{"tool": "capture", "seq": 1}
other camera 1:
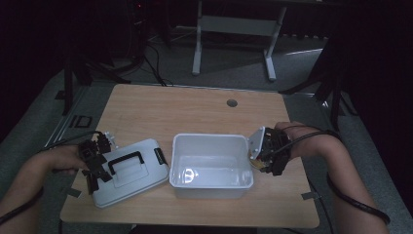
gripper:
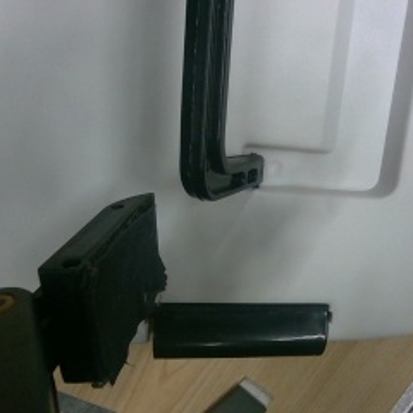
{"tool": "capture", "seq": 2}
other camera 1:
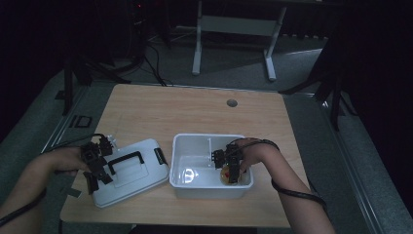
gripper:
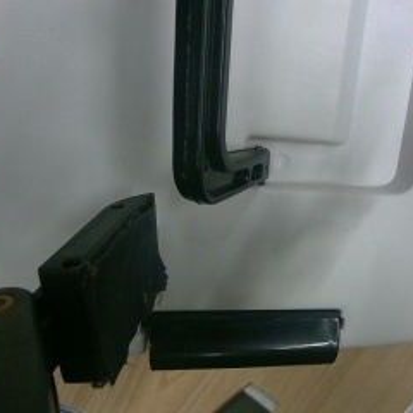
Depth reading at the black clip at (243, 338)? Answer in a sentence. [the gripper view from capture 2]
From the lens, the black clip at (243, 338) is about 133 millimeters away.

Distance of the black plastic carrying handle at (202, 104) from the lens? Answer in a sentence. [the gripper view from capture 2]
The black plastic carrying handle at (202, 104) sits 72 millimeters from the camera.

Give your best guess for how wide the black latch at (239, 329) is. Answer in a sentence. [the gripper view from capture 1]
The real width of the black latch at (239, 329) is roughly 21 millimeters.

